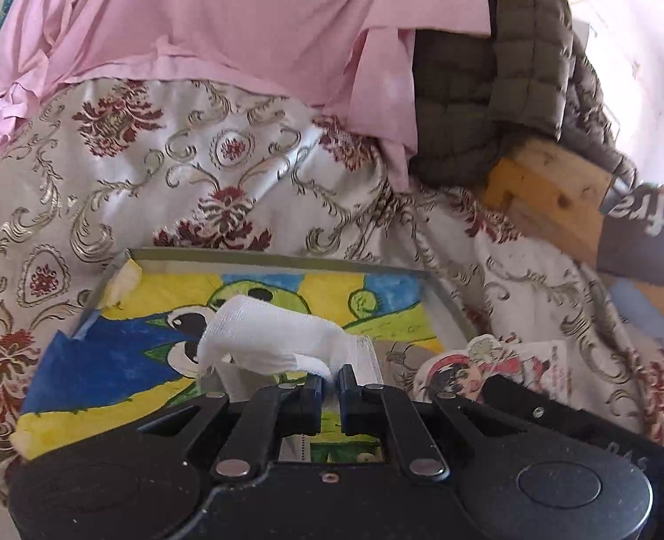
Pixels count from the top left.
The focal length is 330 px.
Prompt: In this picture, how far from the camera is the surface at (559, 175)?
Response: From the viewpoint of this photo, the surface at (559, 175) is 46.5 cm away.

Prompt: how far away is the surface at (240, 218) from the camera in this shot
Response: The surface at (240, 218) appears at a camera distance of 37.9 cm.

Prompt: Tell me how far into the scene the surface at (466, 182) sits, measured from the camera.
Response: The camera is separated from the surface at (466, 182) by 59.3 cm.

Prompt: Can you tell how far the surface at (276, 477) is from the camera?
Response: The camera sees the surface at (276, 477) at a depth of 5.5 cm.

